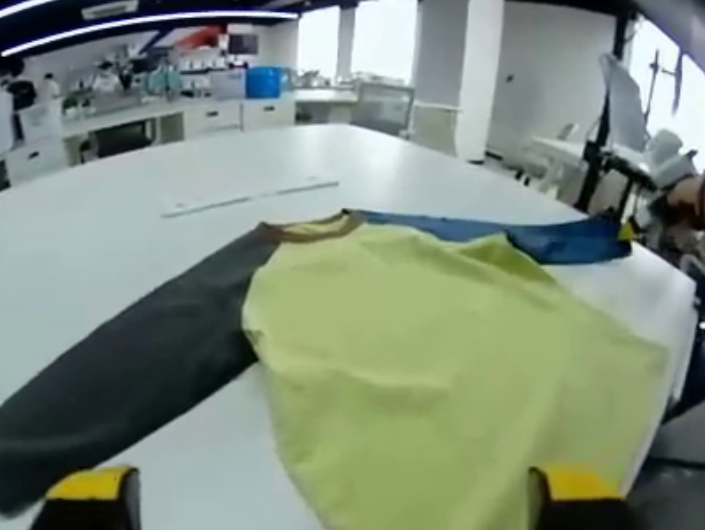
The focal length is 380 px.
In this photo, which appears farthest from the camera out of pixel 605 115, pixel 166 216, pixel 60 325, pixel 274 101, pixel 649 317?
pixel 274 101

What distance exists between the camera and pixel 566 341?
0.30 meters

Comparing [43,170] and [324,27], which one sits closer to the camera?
[43,170]

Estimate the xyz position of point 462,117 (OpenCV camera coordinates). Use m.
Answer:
(1.342, -1.835, 4.196)

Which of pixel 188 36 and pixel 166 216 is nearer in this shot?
pixel 166 216

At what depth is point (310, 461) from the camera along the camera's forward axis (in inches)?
7.41

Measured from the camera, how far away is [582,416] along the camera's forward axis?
228mm

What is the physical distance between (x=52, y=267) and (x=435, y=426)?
17.98 inches

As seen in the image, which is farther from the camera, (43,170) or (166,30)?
(166,30)

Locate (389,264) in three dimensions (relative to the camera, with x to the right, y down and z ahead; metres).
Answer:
(0.039, -0.001, 0.391)

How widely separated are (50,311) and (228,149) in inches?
26.72

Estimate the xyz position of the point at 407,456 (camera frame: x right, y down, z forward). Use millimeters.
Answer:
(34, 111, 197)

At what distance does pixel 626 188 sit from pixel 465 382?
6.256 feet

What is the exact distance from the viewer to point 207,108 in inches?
86.21

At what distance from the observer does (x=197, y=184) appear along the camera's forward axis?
61.2 cm

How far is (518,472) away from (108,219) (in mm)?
589

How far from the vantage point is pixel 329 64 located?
6.23m

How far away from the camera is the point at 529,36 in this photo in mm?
4072

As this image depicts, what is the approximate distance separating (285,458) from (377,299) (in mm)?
176

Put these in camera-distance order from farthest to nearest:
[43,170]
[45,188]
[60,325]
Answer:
[43,170] > [45,188] > [60,325]

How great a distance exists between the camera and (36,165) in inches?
61.72

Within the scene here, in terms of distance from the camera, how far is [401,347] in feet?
0.92

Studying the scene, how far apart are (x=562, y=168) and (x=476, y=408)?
2.61m
